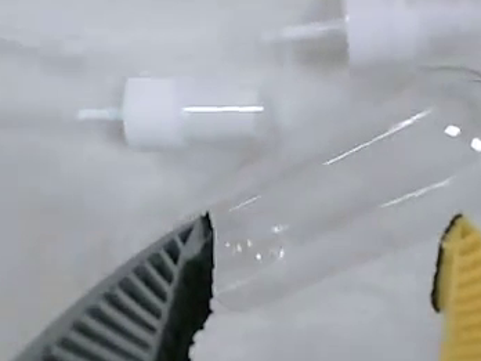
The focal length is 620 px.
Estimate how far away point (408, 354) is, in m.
0.222
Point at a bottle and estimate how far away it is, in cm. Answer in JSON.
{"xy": [444, 145], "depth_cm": 19.5}
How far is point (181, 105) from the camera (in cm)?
20.4
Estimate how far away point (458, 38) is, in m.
0.185
